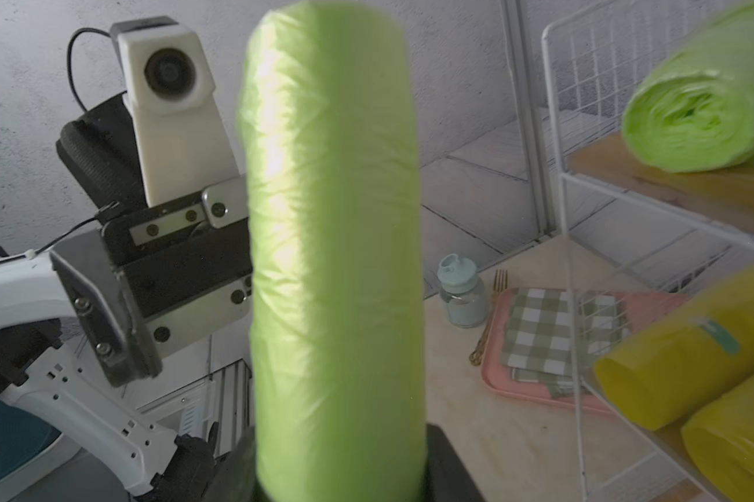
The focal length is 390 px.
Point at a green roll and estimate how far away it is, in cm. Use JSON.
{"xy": [325, 107], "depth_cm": 6.9}
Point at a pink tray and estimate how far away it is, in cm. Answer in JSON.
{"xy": [645, 305], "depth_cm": 57.6}
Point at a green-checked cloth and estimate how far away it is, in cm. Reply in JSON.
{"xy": [537, 329], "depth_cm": 60.6}
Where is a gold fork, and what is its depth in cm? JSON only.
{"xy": [502, 274], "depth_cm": 73.6}
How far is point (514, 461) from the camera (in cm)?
48.4
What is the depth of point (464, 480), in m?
0.071
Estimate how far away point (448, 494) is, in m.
0.068
